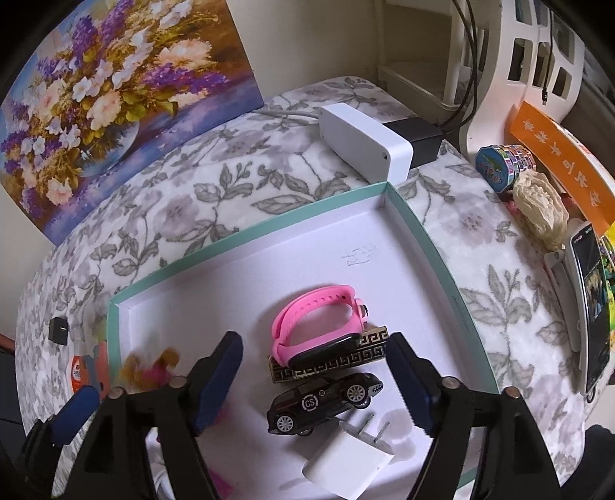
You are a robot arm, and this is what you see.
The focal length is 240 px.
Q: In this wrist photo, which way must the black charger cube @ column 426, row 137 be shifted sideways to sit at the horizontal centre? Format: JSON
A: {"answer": "left"}
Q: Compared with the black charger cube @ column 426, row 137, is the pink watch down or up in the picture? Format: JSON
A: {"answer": "down"}
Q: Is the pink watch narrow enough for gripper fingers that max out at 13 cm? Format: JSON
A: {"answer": true}
